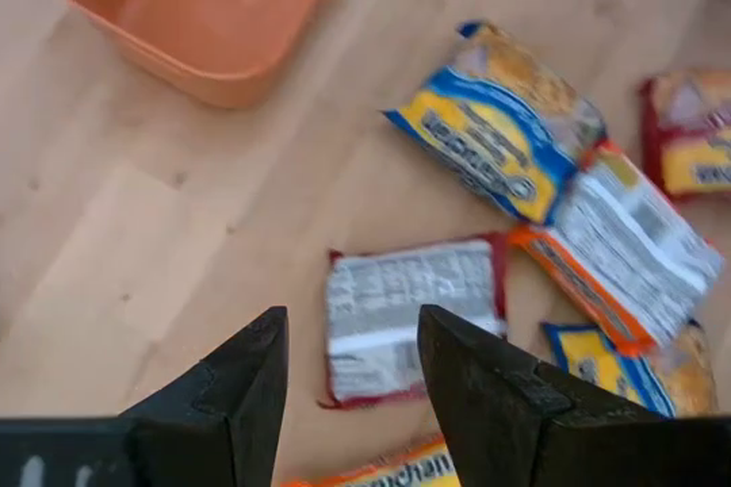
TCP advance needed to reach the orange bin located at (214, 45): 25.6 cm
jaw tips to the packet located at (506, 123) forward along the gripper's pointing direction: 22.2 cm
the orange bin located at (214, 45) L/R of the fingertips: Left
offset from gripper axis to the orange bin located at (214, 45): 8.6 cm left, 8.6 cm up
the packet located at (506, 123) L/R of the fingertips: Right
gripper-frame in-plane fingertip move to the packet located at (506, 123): 12.3 cm right, 3.3 cm up
